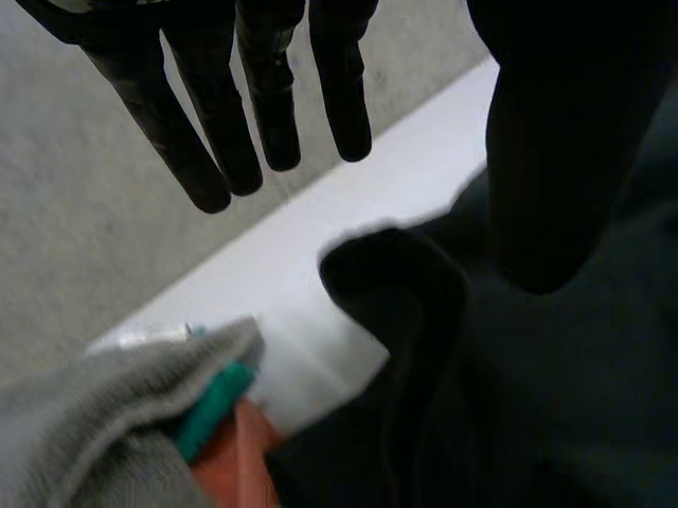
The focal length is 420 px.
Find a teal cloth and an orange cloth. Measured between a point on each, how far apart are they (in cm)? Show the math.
Teal cloth: pixel (196, 425), depth ≈ 20.3 cm
Orange cloth: pixel (229, 468), depth ≈ 19.2 cm
Difference across the image ≈ 2.4 cm
Depth difference = 20.3 − 19.2 = 1.1 cm
Straight-line distance = √(difference across the image² + depth difference²) = √(2.4² + 1.1²) = 2.6 cm
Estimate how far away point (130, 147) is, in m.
0.475
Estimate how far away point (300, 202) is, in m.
0.560
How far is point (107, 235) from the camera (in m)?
0.482
